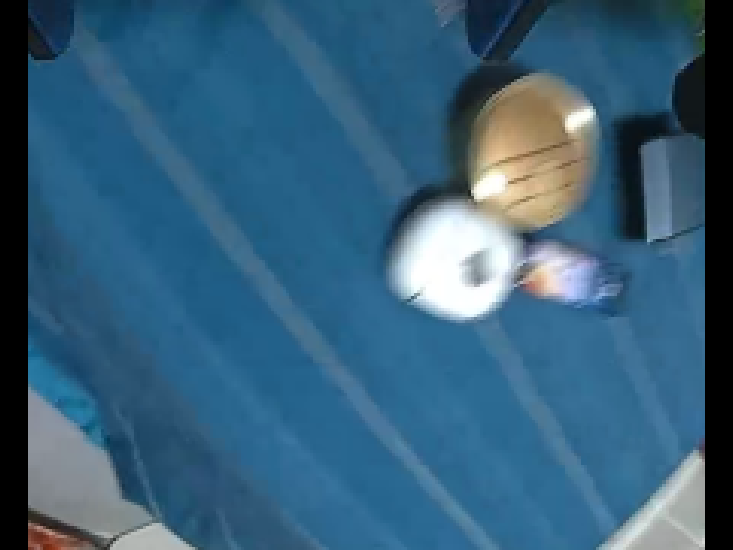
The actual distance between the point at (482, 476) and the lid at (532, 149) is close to 16.9cm.
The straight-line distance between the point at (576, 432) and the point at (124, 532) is 48.7cm.
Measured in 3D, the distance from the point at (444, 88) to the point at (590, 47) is 9.2cm.
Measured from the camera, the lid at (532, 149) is 21.2cm away.
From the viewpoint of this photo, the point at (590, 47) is 24.6cm away.
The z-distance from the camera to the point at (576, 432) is 29.3cm.
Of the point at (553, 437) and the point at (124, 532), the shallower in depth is the point at (553, 437).
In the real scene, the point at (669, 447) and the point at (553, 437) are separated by 12.3cm, point to point.
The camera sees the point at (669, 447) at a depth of 33.2cm.
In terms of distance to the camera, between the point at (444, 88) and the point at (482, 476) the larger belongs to the point at (482, 476).
